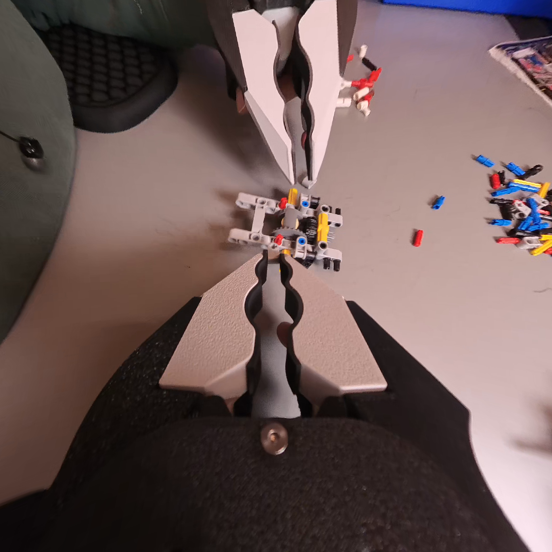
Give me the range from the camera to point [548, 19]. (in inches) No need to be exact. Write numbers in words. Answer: Thirteen inches.
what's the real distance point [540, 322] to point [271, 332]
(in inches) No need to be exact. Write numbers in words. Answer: Eight inches.
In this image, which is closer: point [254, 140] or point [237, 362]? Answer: Point [237, 362].
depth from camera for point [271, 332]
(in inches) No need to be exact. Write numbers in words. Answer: Seven inches.
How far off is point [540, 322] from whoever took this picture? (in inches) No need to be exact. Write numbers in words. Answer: Seven inches.
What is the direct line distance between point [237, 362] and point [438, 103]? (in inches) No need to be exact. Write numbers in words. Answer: Fourteen inches.
